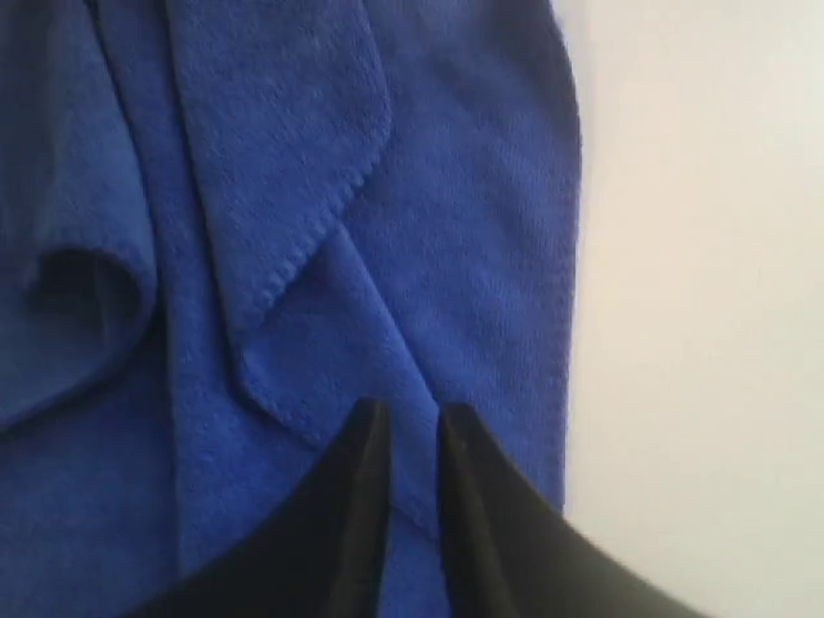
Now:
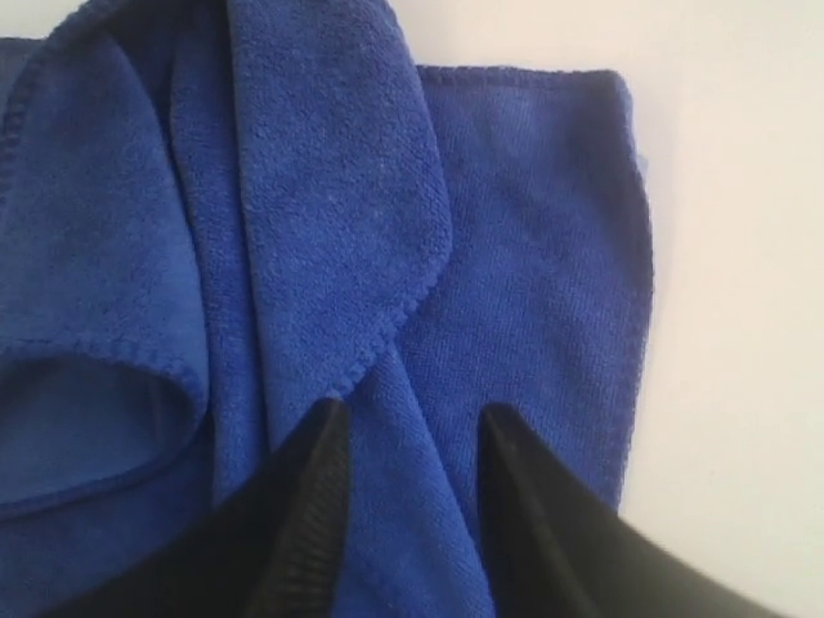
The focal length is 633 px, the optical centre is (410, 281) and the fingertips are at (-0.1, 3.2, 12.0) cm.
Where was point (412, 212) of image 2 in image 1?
[350, 87]
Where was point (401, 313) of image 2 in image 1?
[348, 188]
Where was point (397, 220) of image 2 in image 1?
[336, 98]
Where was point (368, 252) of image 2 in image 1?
[311, 131]
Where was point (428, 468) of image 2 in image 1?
[387, 335]
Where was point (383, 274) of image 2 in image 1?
[326, 151]
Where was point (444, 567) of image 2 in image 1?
[410, 424]
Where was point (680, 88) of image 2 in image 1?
out of view
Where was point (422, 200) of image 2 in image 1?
[359, 73]
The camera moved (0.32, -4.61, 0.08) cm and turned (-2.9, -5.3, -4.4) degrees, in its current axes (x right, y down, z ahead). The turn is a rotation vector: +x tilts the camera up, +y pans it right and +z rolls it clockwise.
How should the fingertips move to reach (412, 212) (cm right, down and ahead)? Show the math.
Match in image 1: (350, 87)
Lens distortion: small
With the camera's turn undone = (350, 87) rotated by (2.9, 5.3, 4.4) degrees = (425, 50)
Disparity in y = 50 - 212 = -162 px
Pixels from centre = 50 - 281 = -231 px
Depth = (focal length * move down - pixels from centre * move ahead) / disparity = (633 * (-4.61) - (-231) * 0.08) / (-162) = (-2918.13 - (-18.48)) / (-162) = -2899.65 / (-162) = 17.9 cm
Right of the camera = (x - centre x) * depth / focal length = (412 - 410) * 17.9 / 633 = 0.1 cm
Down from the camera = (y - centre y) * depth / focal length = (212 - 281) * 17.9 / 633 = -2.0 cm
From the fingertips = (right, down, depth) - fingertips = (0.1, -2.0, 17.9) - (-0.1, 3.2, 12.0) = (0.2, -5.2, 5.9) cm
If I closed now, would that point be between the fingertips? no
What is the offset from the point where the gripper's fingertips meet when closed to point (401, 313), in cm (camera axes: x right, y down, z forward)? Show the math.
Match in image 1: (348, 188)
Lens distortion: small
With the camera's turn undone = (348, 188) rotated by (2.9, 5.3, 4.4) degrees = (415, 153)
Disparity in y = 153 - 313 = -160 px
Pixels from centre = 153 - 281 = -128 px
Depth = (focal length * move down - pixels from centre * move ahead) / disparity = (633 * (-4.61) - (-128) * 0.08) / (-160) = (-2918.13 - (-10.24)) / (-160) = -2907.89 / (-160) = 18.2 cm
Right of the camera = (x - centre x) * depth / focal length = (401 - 410) * 18.2 / 633 = -0.3 cm
Down from the camera = (y - centre y) * depth / focal length = (313 - 281) * 18.2 / 633 = 0.9 cm
From the fingertips = (right, down, depth) - fingertips = (-0.3, 0.9, 18.2) - (-0.1, 3.2, 12.0) = (-0.2, -2.3, 6.2) cm
If I closed now, would that point be between the fingertips? no
